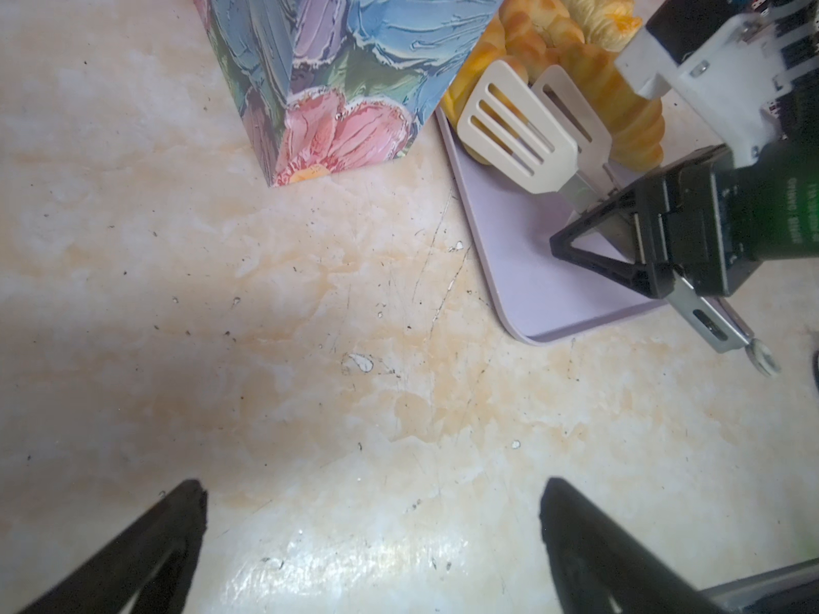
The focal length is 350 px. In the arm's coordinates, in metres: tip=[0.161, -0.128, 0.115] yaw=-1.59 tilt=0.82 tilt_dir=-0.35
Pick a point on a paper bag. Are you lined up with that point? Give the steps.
Paper bag: pixel (352, 81)
Spot straight below the gripper: (303, 458)
Gap right in the picture ≈ 0.002 m
Gap up in the picture ≈ 0.166 m
Picture right, in the arm's axes = (cos(yaw), sin(yaw)) = (cos(-1.59), sin(-1.59)) = (-0.019, -1.000)
Picture up, in the arm's axes = (-sin(yaw), cos(yaw)) = (1.000, -0.019)
Move = gap right · picture right + gap up · picture up = 0.002 · (-0.019, -1.000) + 0.166 · (1.000, -0.019) = (0.166, -0.005) m
Target = tip + move = (0.161, -0.128) + (0.166, -0.005) = (0.327, -0.133) m
Length of the move = √(0.166² + (-0.005)²) = 0.166 m
Lined up (within 0.02 m)? 0.166 ≥ 0.02, so no
